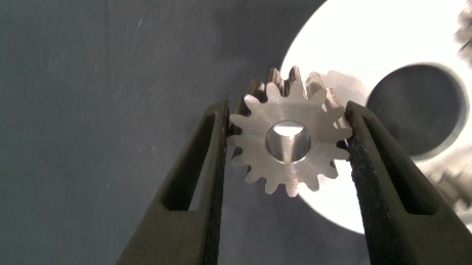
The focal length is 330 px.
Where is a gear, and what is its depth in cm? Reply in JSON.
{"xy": [276, 155], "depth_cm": 11.8}
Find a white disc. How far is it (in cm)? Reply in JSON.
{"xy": [382, 29], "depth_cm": 14.9}
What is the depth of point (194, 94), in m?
0.165
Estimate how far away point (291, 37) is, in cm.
15.5
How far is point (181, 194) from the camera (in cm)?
8.7
